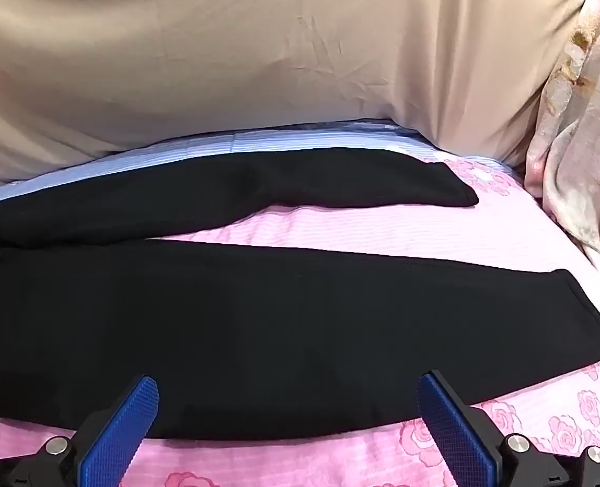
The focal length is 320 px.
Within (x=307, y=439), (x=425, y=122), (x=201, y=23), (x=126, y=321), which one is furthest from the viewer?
(x=425, y=122)

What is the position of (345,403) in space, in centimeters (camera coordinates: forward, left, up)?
(16.8, -2.7, -9.1)

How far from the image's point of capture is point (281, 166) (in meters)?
0.397

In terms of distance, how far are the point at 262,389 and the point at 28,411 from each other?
6.46 inches

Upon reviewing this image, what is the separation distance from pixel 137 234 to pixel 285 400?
21.2 centimetres

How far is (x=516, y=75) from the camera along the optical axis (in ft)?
1.323

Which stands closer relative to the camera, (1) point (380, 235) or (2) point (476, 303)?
(2) point (476, 303)

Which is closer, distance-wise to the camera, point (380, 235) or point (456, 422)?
point (456, 422)

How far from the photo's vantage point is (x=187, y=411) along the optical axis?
0.156 m

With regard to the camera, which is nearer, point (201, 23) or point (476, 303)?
point (476, 303)

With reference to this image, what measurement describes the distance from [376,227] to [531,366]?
0.200m

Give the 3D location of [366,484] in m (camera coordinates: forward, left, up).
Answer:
(0.131, -0.036, -0.123)

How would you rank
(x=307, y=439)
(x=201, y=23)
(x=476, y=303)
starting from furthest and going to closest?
(x=201, y=23) > (x=476, y=303) > (x=307, y=439)

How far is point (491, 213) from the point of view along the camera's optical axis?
38.1 centimetres

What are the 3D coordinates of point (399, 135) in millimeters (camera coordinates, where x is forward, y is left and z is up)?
(538, -175, 196)

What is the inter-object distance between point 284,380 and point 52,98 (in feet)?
1.571

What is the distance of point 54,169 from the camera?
447 millimetres

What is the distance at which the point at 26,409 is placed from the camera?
135 mm

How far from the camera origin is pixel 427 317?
0.222 m

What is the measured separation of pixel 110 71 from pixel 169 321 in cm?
33.9

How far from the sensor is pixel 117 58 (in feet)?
1.019

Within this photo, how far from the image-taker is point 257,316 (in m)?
0.216

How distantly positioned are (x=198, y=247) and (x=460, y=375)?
230mm
